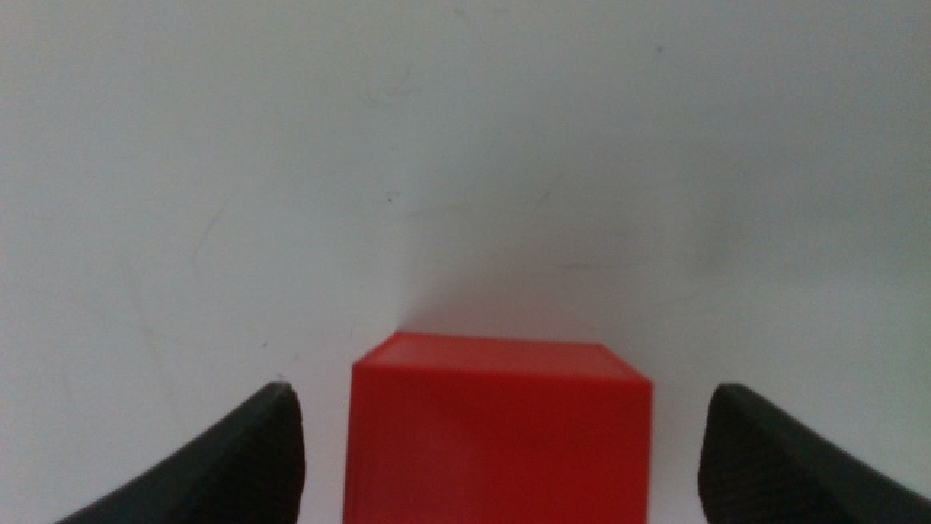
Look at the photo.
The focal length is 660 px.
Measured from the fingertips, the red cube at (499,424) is 1 centimeter away.
